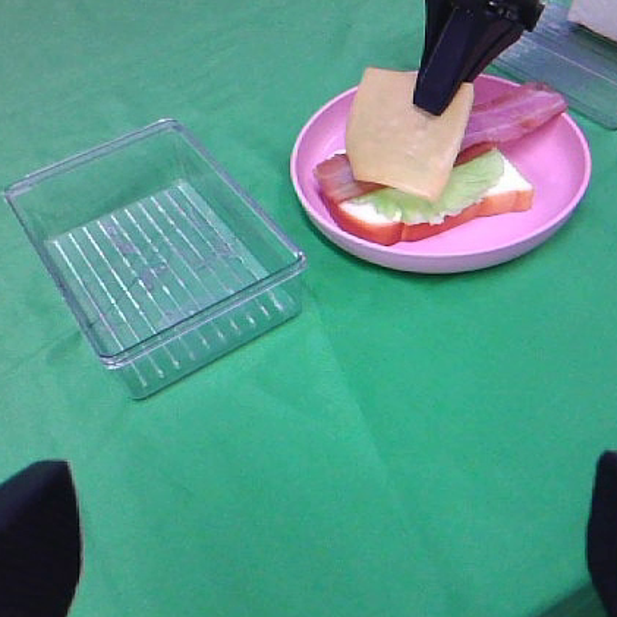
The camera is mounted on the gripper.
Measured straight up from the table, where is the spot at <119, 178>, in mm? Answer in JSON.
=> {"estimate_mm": 24}
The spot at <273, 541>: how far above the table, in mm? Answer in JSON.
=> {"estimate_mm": 0}
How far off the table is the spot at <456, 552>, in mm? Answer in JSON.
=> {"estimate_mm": 0}
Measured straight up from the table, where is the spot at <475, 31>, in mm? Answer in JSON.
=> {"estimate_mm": 129}
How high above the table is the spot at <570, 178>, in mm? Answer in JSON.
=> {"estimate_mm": 19}
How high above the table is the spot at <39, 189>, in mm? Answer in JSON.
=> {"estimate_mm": 41}
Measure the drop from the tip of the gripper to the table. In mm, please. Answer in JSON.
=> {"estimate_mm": 245}
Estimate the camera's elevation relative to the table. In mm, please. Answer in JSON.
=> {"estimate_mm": 357}
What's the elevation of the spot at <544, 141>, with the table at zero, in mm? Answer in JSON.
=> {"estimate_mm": 17}
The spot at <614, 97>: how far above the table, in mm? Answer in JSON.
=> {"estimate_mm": 24}
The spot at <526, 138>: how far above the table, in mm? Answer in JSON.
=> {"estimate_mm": 18}
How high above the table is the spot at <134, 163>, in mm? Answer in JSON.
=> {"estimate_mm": 31}
